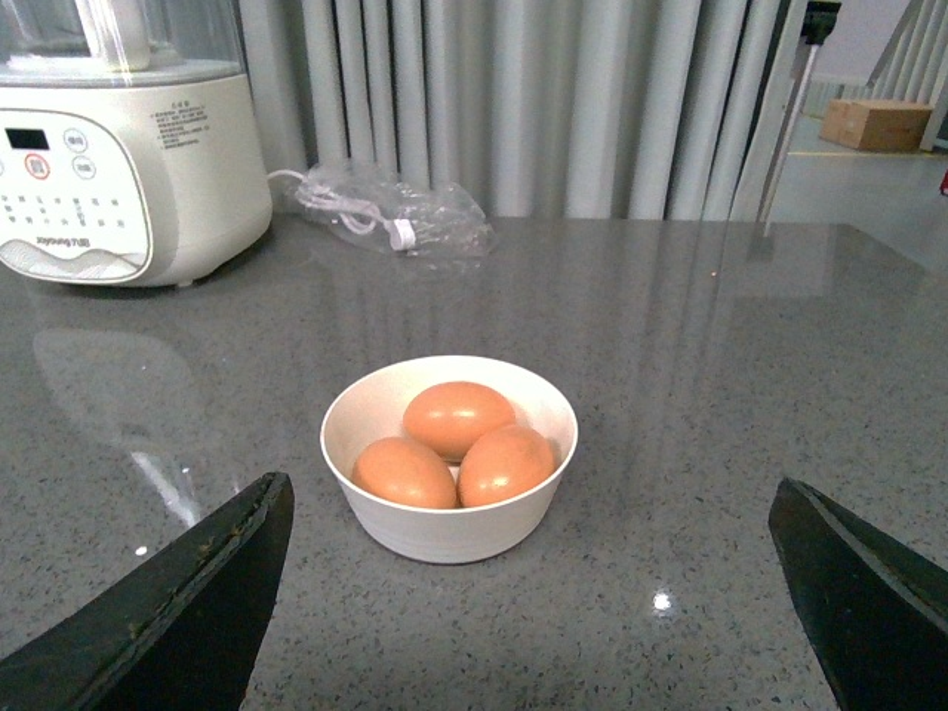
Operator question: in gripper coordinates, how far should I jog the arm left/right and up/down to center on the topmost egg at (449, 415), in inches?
left: 0.8 in / down: 3.9 in

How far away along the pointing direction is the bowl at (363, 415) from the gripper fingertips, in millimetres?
about 169 mm

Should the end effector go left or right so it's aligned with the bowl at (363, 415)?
left

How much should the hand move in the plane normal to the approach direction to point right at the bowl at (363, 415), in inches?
left: 2.6 in / down: 4.0 in

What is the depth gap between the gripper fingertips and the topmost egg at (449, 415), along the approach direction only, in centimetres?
about 16.5 cm

